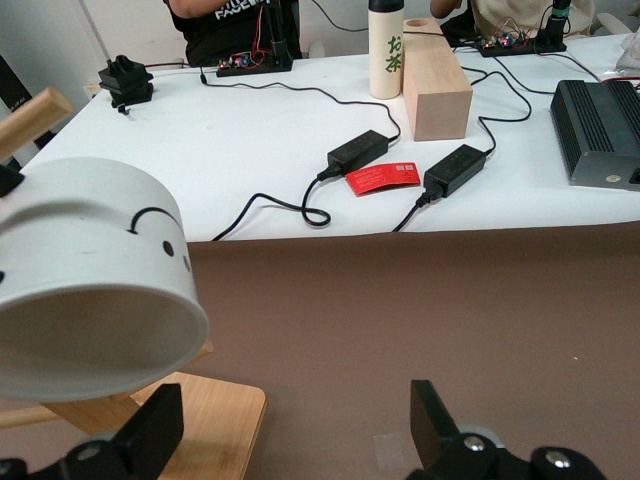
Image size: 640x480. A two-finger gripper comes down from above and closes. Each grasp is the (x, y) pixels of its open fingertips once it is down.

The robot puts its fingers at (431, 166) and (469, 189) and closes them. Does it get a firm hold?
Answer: Yes

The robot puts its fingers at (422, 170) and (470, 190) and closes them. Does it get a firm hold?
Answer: Yes

